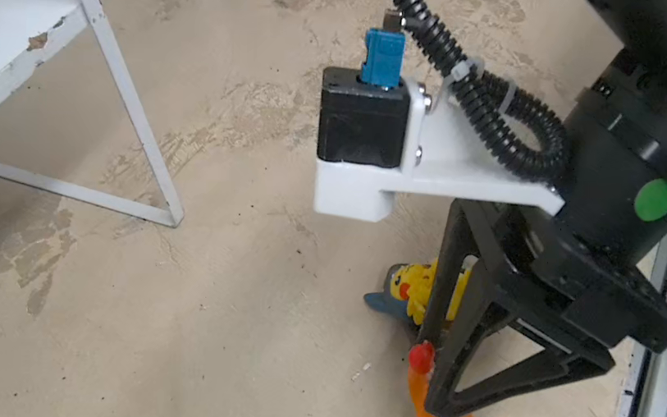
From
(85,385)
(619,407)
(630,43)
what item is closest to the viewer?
(630,43)

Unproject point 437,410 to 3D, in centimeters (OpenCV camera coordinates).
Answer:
(4.8, 8.7, 24.2)

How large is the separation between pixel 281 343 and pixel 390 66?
0.709ft

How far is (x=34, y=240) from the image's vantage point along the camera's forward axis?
428 millimetres

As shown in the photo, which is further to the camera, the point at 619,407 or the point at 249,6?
the point at 249,6

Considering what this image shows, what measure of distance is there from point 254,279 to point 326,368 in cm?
8.5

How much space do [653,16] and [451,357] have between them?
137 mm

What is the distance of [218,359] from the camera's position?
1.141 ft

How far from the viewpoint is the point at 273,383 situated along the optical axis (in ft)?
1.091

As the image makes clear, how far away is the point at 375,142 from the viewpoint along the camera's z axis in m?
0.192

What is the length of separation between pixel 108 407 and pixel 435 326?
207 millimetres

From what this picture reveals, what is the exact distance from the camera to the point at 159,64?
1.891ft

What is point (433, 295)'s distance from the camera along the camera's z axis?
0.866 ft

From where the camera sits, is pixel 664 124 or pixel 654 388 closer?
pixel 664 124

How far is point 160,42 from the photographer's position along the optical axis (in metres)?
0.605

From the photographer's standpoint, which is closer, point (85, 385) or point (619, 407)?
point (619, 407)

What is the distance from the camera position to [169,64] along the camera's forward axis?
0.575 meters

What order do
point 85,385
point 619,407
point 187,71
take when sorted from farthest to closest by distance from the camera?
point 187,71, point 85,385, point 619,407

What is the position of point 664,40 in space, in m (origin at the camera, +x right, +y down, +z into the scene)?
(0.088, -0.041, 0.147)

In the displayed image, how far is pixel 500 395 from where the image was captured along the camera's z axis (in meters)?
0.235

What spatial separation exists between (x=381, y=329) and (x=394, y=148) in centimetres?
18.5

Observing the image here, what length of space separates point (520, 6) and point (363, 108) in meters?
0.477

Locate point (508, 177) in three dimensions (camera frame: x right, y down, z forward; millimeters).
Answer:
(61, -9, 192)
